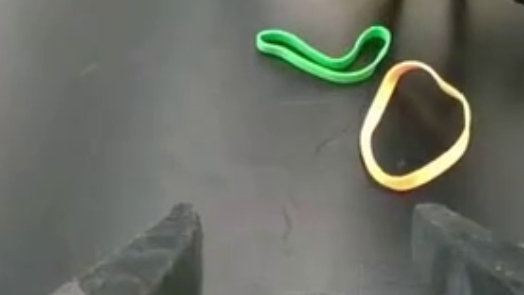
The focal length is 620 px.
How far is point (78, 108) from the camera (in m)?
0.284
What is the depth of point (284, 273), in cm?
24.4
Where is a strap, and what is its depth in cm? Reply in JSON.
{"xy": [428, 173], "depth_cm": 26.9}
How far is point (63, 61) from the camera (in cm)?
29.9
